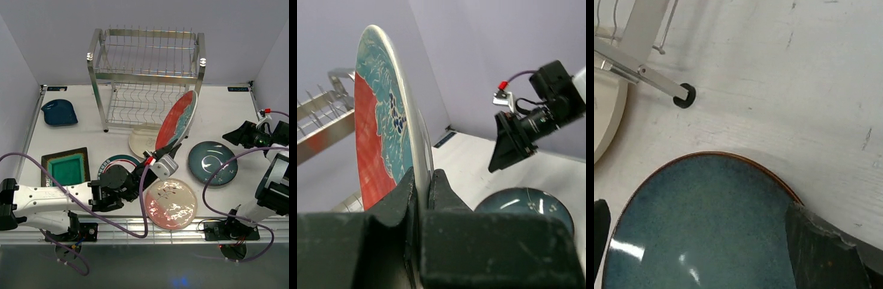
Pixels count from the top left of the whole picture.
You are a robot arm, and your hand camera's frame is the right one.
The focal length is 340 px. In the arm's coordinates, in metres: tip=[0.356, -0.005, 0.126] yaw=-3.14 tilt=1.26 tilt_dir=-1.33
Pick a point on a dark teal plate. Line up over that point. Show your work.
Dark teal plate: at (711, 264)
Going straight down, the gripper lands at: (797, 235)
Offset right in the picture ≈ -0.070 m
Offset up in the picture ≈ -0.019 m
Picture right, in the arm's axes = (cos(yaw), sin(yaw)) = (cos(-3.14), sin(-3.14)) = (-1.000, -0.002)
Picture up, in the arm's axes = (-sin(yaw), cos(yaw)) = (0.002, -1.000)
Move = offset right × picture right + offset up × picture up = -0.070 × (-1.000, -0.002) + (-0.019) × (0.002, -1.000) = (0.070, 0.019) m
Target = tip + move = (0.356, -0.005) + (0.070, 0.019) = (0.426, 0.014) m
Distance to move = √(0.070² + 0.019²) = 0.073 m
Lined up before moving (within 0.02 m)? 0.073 ≥ 0.02, so no
